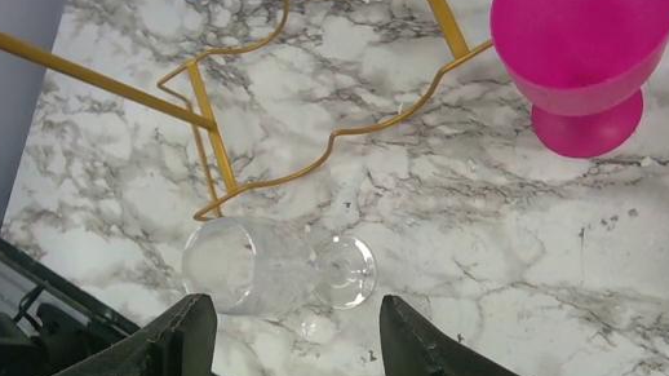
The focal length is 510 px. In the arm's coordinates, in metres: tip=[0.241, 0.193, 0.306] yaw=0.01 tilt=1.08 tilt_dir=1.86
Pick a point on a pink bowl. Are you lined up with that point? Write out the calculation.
Pink bowl: pixel (586, 7)
Going straight down, the gripper lands at: (483, 310)
Gap right in the picture ≈ 0.091 m
Gap up in the picture ≈ 0.164 m
Picture right, in the arm's axes = (cos(yaw), sin(yaw)) = (cos(0.01), sin(0.01)) = (1.000, 0.010)
Picture up, in the arm's axes = (-sin(yaw), cos(yaw)) = (-0.010, 1.000)
Move = gap right × picture right + gap up × picture up = 0.091 × (1.000, 0.010) + 0.164 × (-0.010, 1.000) = (0.089, 0.165) m
Goal = tip + move = (0.241, 0.193) + (0.089, 0.165) = (0.330, 0.358) m
Length of the move = √(0.089² + 0.165²) = 0.187 m
Lined up (within 0.02 m)? 0.187 ≥ 0.02, so no
